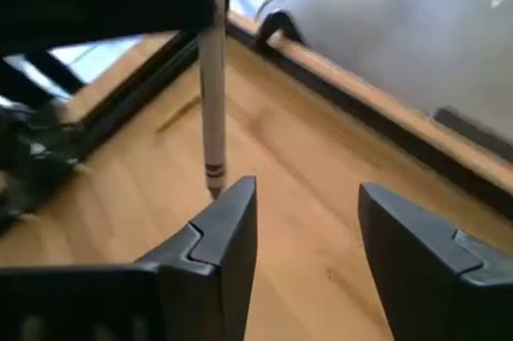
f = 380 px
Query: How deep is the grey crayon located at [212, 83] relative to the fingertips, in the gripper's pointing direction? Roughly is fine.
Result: approx. 0.03 m
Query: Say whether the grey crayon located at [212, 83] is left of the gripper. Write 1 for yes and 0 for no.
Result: 1
